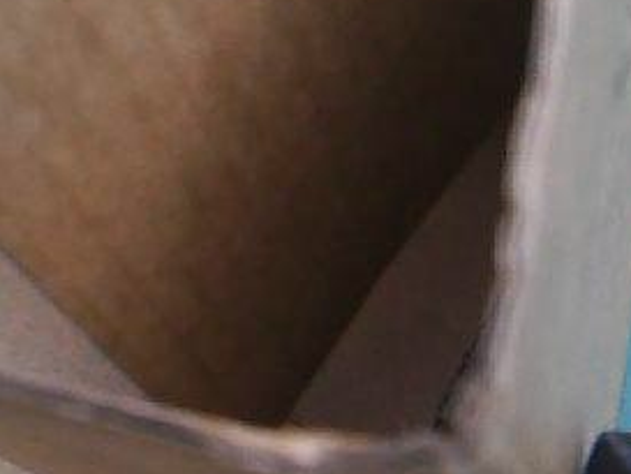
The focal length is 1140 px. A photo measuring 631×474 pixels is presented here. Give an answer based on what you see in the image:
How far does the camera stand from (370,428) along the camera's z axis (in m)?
0.241

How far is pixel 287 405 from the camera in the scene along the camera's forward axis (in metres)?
0.231

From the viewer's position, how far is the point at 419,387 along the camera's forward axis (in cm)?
24.2

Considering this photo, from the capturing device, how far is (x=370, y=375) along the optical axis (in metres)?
0.244

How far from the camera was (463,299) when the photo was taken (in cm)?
24.5
